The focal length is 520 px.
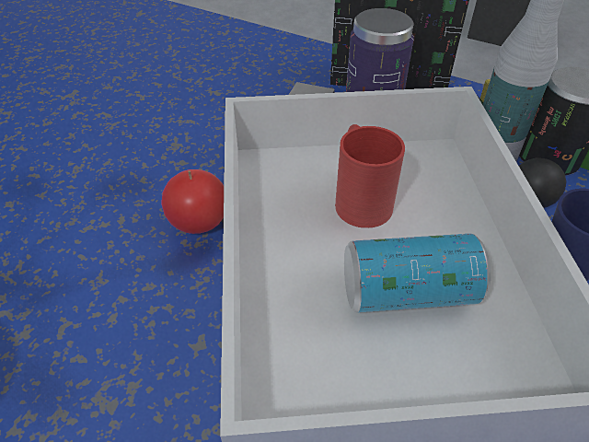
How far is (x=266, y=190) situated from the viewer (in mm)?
610

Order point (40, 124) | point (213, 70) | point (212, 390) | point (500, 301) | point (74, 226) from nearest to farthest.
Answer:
point (212, 390) < point (500, 301) < point (74, 226) < point (40, 124) < point (213, 70)

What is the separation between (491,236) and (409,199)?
3.87 inches

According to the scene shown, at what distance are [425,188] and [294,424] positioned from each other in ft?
1.164

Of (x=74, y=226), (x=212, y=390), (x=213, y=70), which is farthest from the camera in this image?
(x=213, y=70)

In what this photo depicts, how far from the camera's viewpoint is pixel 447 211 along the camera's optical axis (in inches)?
23.05

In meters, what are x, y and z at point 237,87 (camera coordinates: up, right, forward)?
(0.199, -0.084, 0.770)

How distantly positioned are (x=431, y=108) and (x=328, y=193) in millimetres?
172

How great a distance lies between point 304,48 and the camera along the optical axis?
0.851 meters

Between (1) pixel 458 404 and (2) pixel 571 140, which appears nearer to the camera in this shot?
(1) pixel 458 404

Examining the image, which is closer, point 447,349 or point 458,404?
point 458,404

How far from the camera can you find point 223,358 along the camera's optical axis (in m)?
0.379

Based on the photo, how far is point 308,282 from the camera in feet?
1.694

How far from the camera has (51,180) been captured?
2.055ft

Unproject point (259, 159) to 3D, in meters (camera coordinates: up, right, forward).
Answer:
(0.077, -0.043, 0.648)

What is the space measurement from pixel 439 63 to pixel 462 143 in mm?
140

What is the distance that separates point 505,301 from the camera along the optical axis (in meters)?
0.500

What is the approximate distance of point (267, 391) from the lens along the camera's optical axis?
0.437 meters

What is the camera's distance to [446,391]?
1.433 feet

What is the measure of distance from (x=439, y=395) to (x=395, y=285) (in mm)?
98

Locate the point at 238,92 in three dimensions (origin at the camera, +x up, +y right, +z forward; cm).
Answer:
(18.9, -8.2, 75.9)

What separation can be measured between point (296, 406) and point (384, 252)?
0.493 ft
